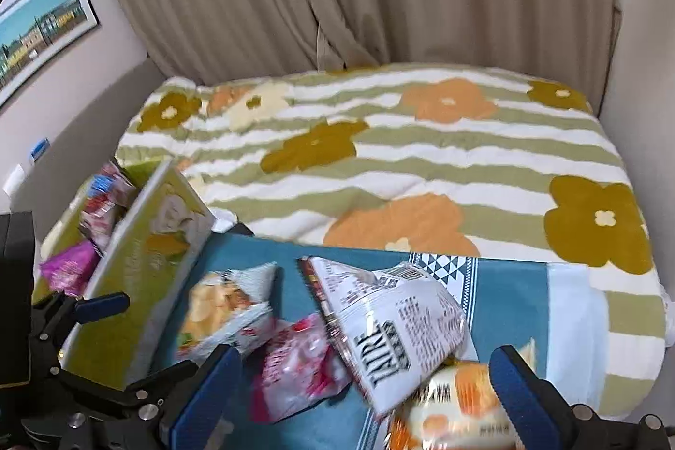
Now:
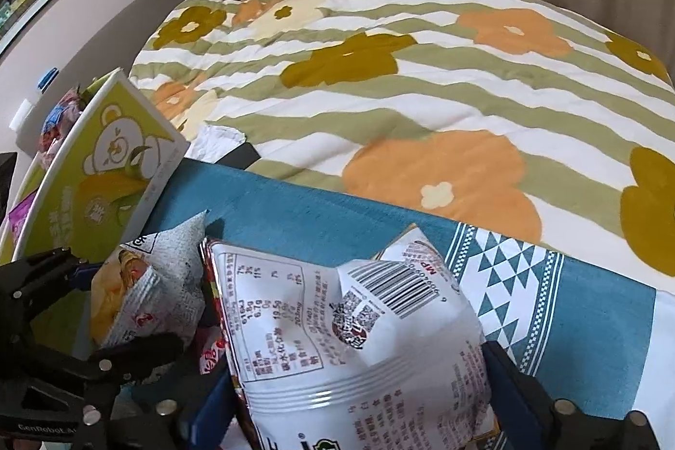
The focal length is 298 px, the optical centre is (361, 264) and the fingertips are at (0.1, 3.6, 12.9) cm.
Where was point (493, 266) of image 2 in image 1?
[434, 272]
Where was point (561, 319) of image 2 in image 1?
[481, 294]
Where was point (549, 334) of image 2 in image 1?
[475, 302]
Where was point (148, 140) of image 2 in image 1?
[190, 214]
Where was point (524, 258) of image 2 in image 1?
[452, 264]
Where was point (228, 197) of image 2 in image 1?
[258, 254]
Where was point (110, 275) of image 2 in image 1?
[215, 295]
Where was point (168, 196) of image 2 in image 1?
[206, 256]
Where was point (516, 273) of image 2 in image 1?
[448, 273]
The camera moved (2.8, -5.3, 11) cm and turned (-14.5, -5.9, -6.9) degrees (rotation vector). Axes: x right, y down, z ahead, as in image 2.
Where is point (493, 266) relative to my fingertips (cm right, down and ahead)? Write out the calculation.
Match in image 1: (434, 272)
Lens distortion: small
Corrected for the turn = (434, 272) rotated by (14.5, 5.9, 6.9) degrees = (473, 206)
Disparity in y = 206 − 266 = -60 px
Pixels from centre = 206 − 264 = -58 px
Depth = (focal length × move down − pixels from centre × move ahead) ÷ disparity = (298 × (-5.3) − (-58) × 11) ÷ (-60) = (-1579.4 − (-638)) ÷ (-60) = -941.4 ÷ (-60) = 15.7 cm
Right of the camera ≈ 7.5 cm
Down from the camera ≈ 0.1 cm
From the fingertips = (right, down, depth) − fingertips = (7.5, 0.1, 15.7) − (0.1, 3.6, 12.9) = (7.4, -3.5, 2.8) cm
Would closing now pinch that exact spot? no
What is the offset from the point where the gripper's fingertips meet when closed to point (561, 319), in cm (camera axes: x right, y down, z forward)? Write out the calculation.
Match in image 1: (481, 294)
Lens distortion: too large to triangulate
Estimated depth ≈ 13.1 cm
Right of the camera ≈ 10.7 cm
Down from the camera ≈ 3.0 cm
From the fingertips = (right, down, depth) − fingertips = (10.7, 3.0, 13.1) − (0.1, 3.6, 12.9) = (10.6, -0.6, 0.2) cm
Would closing now pinch that exact spot? no
